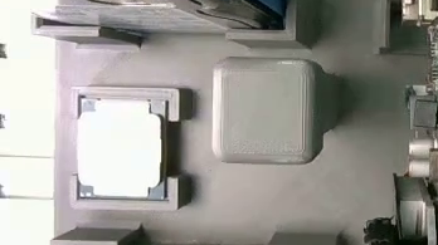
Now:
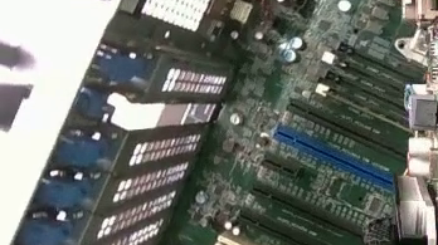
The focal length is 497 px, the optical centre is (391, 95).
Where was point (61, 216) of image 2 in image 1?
out of view
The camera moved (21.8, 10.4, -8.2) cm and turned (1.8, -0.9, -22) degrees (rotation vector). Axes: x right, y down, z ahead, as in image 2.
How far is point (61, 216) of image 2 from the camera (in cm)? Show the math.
Match in image 1: out of view, so can't triangulate
Depth by eye ≈ 22.8 cm
